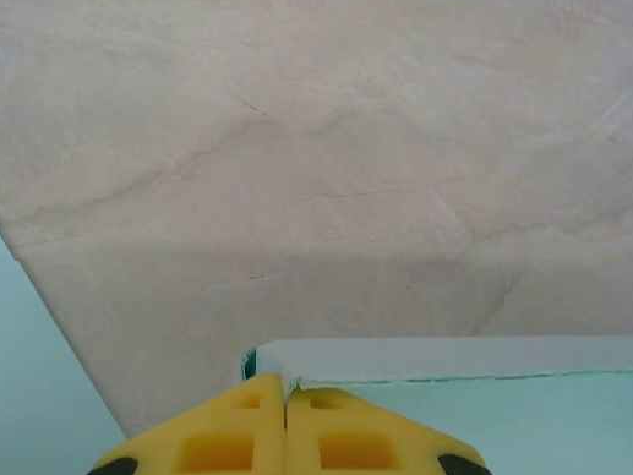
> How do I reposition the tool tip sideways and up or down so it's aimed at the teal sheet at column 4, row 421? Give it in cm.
10.6 left; 7.4 down
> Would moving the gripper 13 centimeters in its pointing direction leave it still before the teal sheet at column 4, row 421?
No
